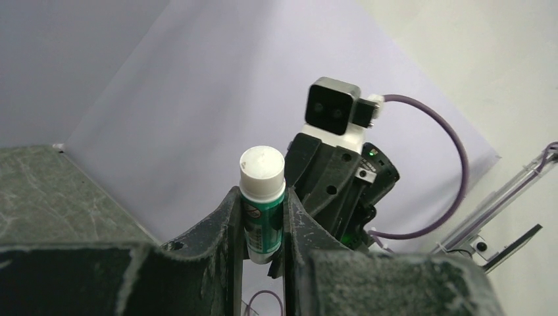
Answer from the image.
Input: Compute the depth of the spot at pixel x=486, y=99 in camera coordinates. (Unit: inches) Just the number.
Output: 33.4
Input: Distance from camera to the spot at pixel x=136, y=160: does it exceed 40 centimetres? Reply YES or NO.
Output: YES.
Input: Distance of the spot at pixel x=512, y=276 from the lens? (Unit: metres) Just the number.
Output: 0.981
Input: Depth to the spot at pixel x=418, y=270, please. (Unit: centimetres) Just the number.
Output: 3.2
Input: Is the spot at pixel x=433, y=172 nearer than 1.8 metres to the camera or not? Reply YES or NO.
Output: YES.
